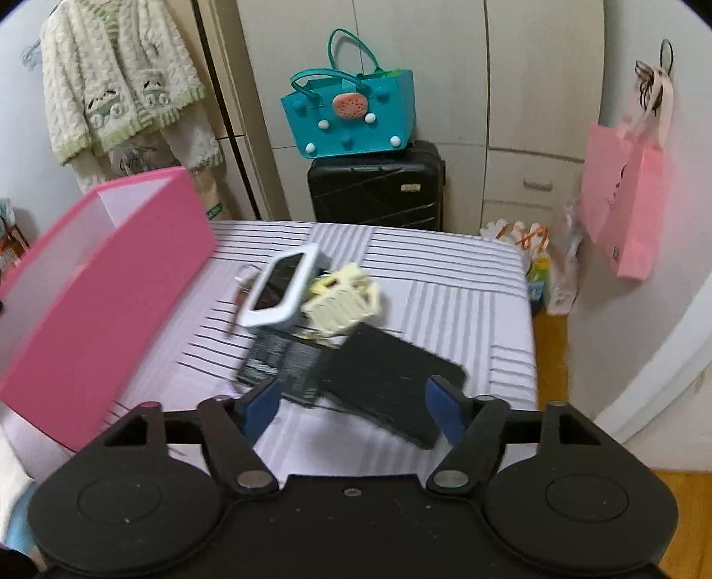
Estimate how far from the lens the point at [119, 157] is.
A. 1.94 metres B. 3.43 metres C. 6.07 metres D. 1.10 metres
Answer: D
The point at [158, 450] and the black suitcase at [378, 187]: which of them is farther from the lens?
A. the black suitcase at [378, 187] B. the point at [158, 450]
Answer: A
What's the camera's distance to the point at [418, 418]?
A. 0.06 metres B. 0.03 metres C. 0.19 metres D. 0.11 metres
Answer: C
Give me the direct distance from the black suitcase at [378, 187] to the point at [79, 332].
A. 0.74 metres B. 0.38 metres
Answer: A
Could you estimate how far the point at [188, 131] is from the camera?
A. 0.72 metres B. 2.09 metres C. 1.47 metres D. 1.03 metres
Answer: D
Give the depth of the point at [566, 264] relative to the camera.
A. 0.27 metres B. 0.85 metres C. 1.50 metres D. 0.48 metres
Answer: B
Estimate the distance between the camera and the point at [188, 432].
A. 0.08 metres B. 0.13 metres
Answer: A
